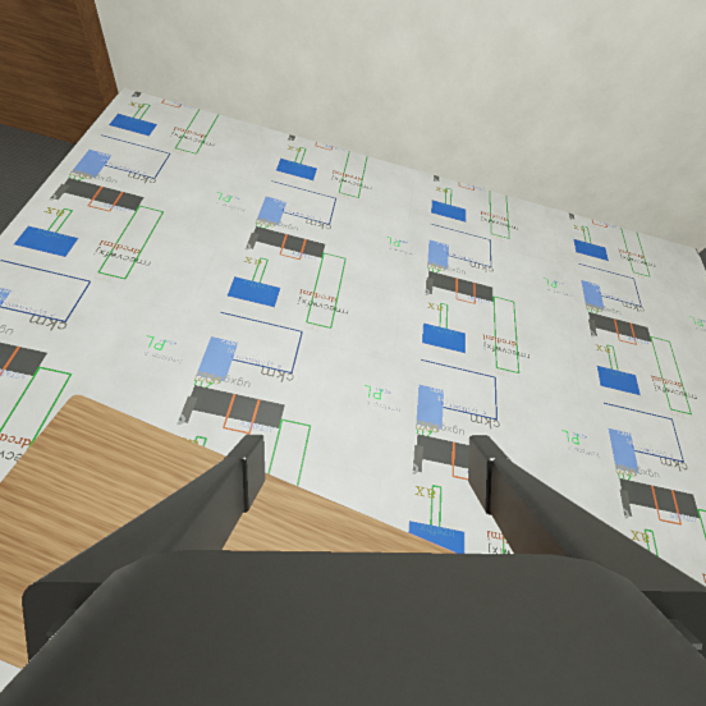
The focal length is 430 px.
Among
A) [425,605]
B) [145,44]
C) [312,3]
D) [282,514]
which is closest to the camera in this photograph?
[425,605]

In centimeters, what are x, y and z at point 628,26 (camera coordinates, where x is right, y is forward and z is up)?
(37.4, 58.2, 44.3)

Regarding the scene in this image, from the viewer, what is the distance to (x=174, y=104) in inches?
29.87

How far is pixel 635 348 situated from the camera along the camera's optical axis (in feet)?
2.25

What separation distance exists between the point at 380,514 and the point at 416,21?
67.1 centimetres

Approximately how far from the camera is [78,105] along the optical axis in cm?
165.9

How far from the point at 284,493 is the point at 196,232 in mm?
397

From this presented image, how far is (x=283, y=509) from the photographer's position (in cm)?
45.6

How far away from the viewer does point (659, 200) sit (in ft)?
2.58

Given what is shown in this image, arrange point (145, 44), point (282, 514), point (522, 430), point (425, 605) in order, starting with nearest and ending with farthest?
point (425, 605) → point (282, 514) → point (522, 430) → point (145, 44)

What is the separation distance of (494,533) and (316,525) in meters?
0.21

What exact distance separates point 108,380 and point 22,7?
1.68 metres

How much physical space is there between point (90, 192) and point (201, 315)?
269 millimetres

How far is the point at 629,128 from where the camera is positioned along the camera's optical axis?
27.21 inches

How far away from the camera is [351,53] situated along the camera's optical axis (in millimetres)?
657

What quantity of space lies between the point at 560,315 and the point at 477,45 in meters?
0.42

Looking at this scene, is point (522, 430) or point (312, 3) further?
point (312, 3)

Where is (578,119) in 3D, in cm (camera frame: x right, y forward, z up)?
(36.4, 69.1, 37.5)

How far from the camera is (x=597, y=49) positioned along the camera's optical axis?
23.95 inches

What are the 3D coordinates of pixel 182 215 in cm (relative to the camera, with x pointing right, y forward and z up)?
(-25.4, 63.3, 20.3)

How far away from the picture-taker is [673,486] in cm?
57.0
